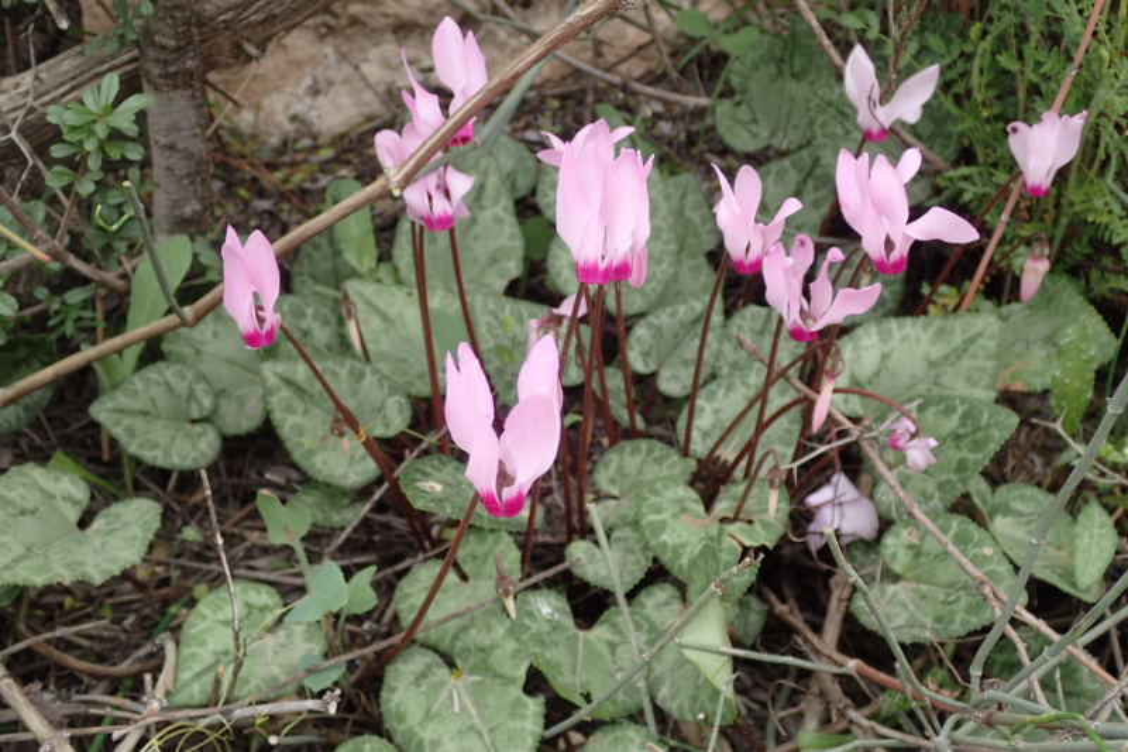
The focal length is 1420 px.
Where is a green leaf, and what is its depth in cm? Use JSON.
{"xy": [928, 580], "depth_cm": 41.4}
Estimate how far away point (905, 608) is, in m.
0.41
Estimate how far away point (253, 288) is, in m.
0.35
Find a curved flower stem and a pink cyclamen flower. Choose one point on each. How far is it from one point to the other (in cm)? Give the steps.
Curved flower stem: pixel (587, 412), depth ≈ 38.9 cm
Pink cyclamen flower: pixel (519, 433), depth ≈ 30.4 cm
Difference across the image ≈ 1.6 cm
Depth difference = 38.9 - 30.4 = 8.5 cm
Straight-line distance = sqrt(difference across the image^2 + depth difference^2) = sqrt(1.6^2 + 8.5^2) = 8.6 cm
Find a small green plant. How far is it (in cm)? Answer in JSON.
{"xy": [95, 133], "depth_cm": 41.8}
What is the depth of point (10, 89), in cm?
44.7
